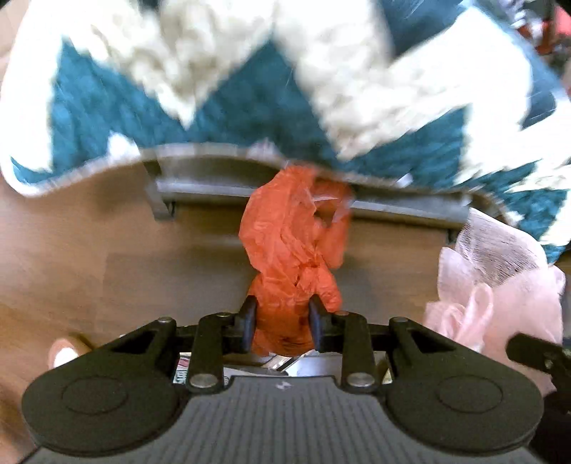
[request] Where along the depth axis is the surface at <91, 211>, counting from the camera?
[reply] Roughly 15.7 in.
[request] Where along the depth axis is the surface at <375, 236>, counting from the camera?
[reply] Roughly 18.2 in.
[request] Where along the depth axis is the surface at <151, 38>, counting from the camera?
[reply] Roughly 4.5 in.
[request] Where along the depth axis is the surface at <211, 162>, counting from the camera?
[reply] Roughly 13.3 in.
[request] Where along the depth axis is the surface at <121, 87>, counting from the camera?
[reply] Roughly 5.8 in.
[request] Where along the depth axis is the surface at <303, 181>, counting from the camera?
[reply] Roughly 6.9 in.
